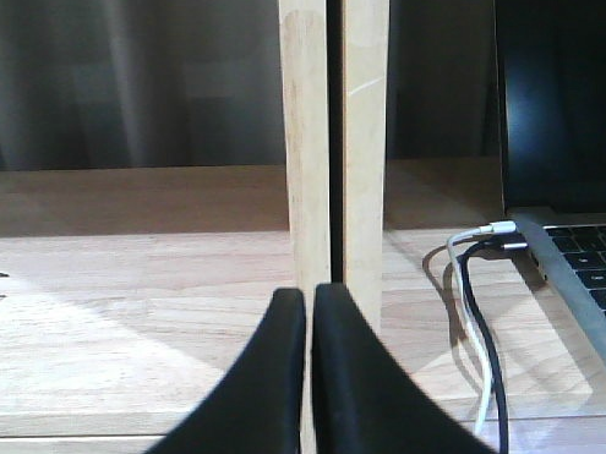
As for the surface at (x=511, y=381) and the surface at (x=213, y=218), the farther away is the surface at (x=213, y=218).
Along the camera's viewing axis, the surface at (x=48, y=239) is 48 cm out.
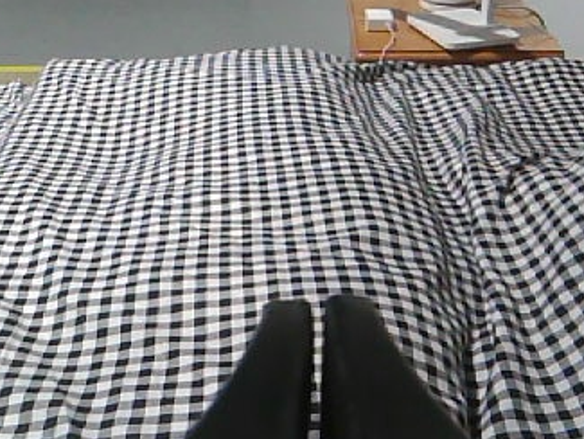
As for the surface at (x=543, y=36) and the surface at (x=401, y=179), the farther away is the surface at (x=543, y=36).
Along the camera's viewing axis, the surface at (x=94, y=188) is 105 cm out.
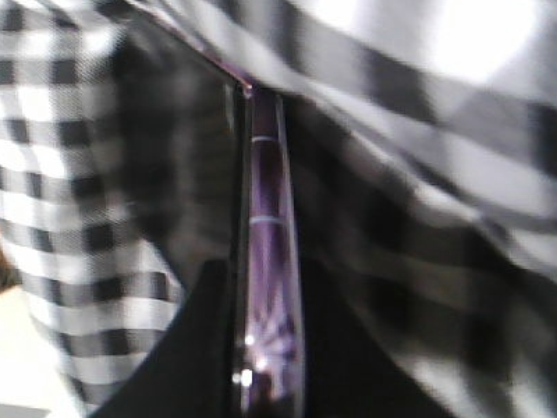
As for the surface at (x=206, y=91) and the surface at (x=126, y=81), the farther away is the surface at (x=126, y=81).
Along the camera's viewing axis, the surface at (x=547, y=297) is 11 cm out.
